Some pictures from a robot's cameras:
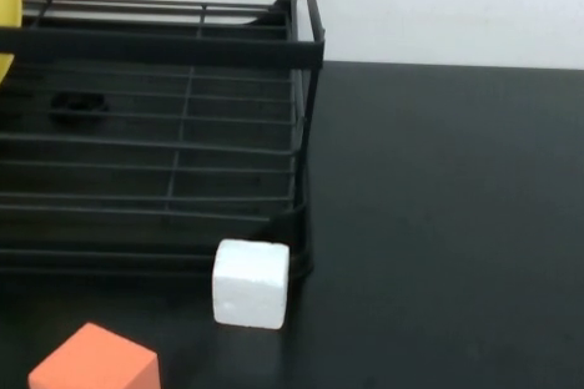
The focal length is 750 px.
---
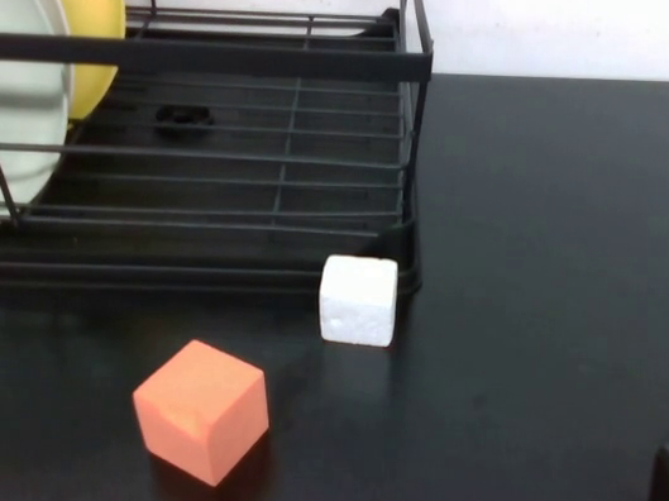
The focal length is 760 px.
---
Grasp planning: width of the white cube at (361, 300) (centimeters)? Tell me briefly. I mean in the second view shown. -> 3.2 centimeters
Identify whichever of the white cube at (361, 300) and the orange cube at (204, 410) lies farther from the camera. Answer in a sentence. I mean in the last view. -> The white cube is deeper.
